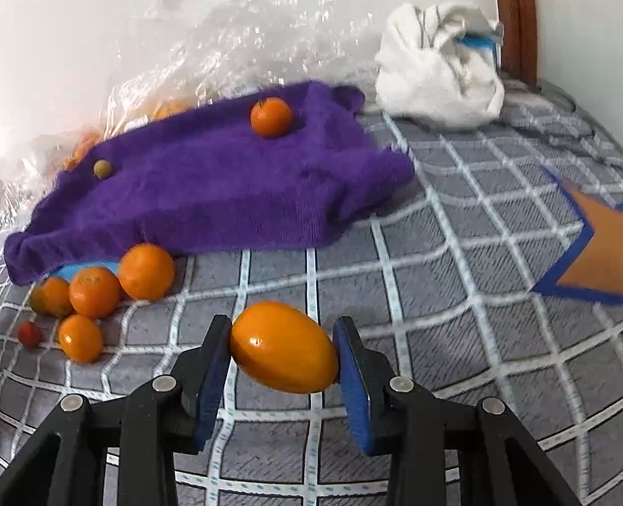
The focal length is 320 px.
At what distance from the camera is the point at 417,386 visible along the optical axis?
0.256ft

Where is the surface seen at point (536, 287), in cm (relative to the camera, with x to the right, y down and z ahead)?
(12.2, 1.9, 13.8)

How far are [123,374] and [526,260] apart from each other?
24.5 cm

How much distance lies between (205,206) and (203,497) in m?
0.166

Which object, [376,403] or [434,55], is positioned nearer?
[376,403]

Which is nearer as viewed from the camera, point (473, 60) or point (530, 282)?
point (530, 282)

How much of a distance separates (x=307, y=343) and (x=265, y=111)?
0.820 ft

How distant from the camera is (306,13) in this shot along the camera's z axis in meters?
0.338

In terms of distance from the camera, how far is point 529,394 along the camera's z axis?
0.103 metres

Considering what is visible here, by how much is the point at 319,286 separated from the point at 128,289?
124 mm

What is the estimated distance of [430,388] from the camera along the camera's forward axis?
0.124 m

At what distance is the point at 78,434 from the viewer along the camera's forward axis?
0.160 feet

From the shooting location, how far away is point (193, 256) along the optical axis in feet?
0.702

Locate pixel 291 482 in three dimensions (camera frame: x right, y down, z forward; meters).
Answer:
(-0.006, 0.094, 0.105)

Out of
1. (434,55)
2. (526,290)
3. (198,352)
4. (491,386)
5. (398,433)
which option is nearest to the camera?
(398,433)

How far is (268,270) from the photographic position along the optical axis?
0.628 feet

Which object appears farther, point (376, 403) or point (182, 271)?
point (182, 271)

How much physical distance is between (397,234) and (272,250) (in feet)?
0.259

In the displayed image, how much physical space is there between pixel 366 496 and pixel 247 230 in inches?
6.41

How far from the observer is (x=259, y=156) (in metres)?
0.279

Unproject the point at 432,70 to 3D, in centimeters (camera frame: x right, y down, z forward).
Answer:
(10.8, -15.5, 22.5)

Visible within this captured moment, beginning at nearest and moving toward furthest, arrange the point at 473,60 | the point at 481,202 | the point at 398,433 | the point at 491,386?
the point at 398,433, the point at 491,386, the point at 481,202, the point at 473,60

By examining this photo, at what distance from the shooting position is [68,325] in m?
0.156
